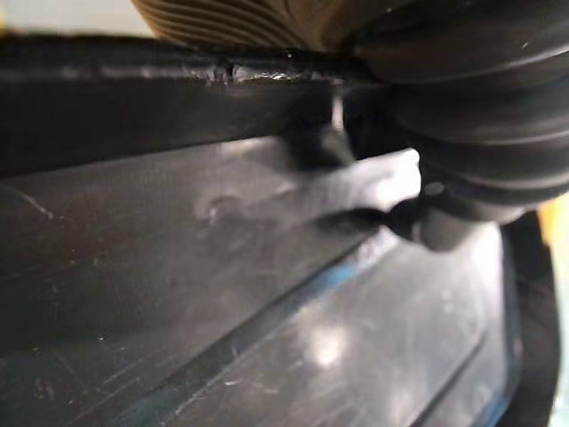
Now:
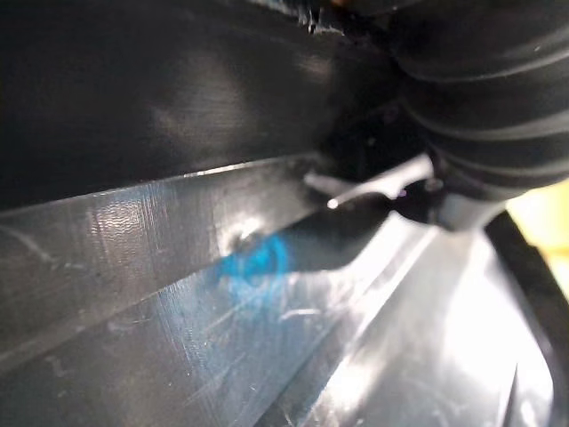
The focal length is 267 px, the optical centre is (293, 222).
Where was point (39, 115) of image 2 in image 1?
out of view
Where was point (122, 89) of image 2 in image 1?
out of view
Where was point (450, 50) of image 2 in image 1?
on the gripper
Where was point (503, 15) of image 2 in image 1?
on the gripper
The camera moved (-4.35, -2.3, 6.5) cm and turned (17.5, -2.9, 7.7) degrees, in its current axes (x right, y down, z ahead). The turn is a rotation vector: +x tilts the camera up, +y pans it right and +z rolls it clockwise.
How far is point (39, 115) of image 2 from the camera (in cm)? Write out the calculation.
In image 1: out of view, so can't triangulate
Estimated depth ≈ 4.2 cm
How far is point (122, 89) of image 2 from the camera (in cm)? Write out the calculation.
In image 1: out of view, so can't triangulate
Estimated depth ≈ 5.9 cm
